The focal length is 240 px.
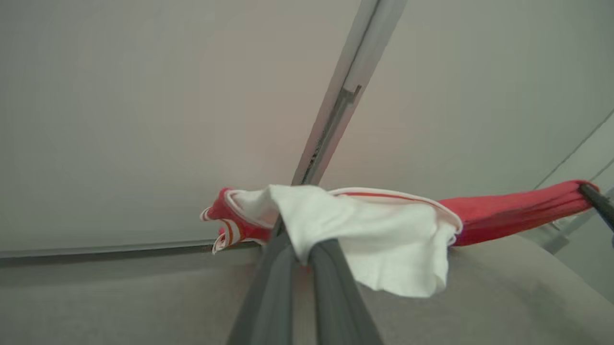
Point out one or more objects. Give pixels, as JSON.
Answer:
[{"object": "grey counter", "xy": [144, 297]}]

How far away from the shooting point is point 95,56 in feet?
0.861
